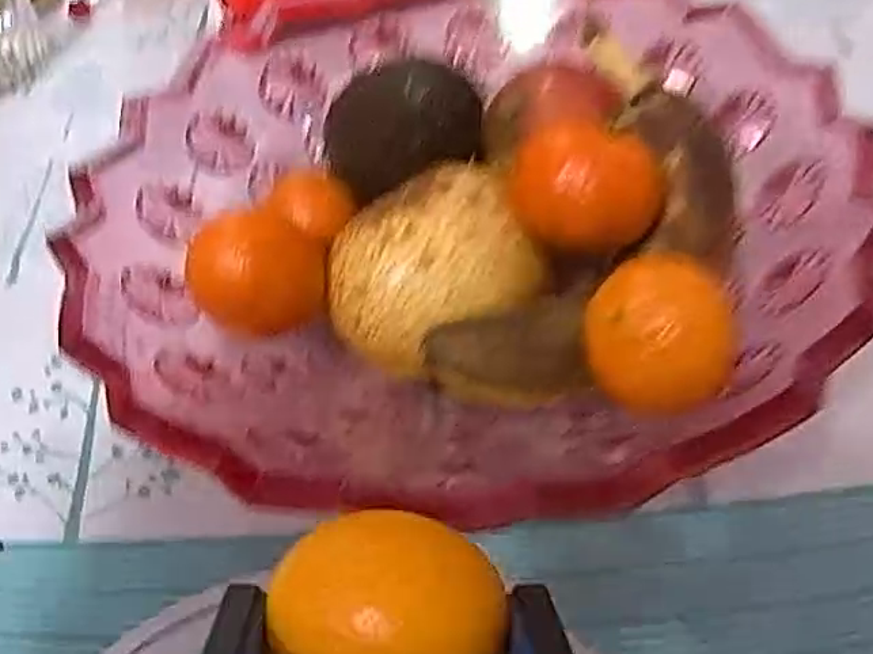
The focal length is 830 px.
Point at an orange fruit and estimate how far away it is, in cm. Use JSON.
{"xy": [384, 620], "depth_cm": 10.4}
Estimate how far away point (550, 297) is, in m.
0.24
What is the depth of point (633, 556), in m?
0.23
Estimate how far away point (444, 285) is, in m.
0.24
